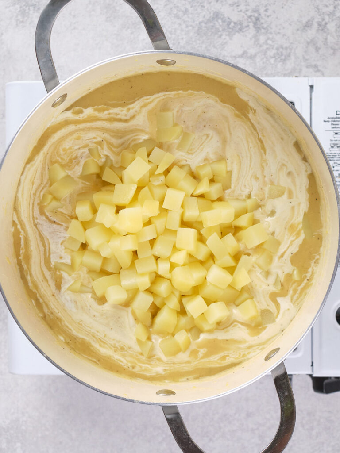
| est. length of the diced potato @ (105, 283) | 2.3 cm |
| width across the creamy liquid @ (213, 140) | 24.4 cm |
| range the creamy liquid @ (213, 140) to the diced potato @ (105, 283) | 14.3 cm |
